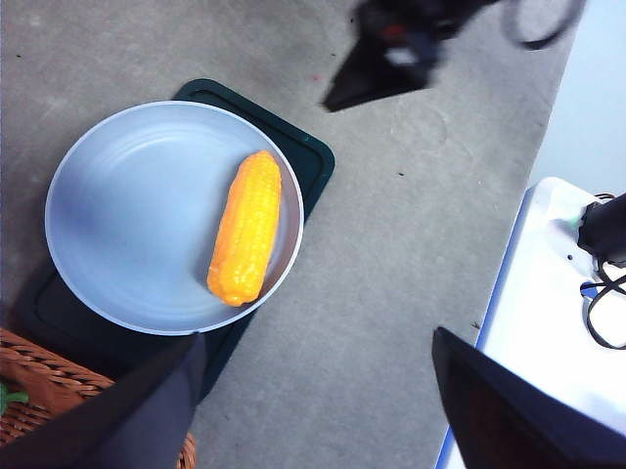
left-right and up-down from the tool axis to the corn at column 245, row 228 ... 6 cm to the left, then 5 cm down
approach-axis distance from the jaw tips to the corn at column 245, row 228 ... 23 cm
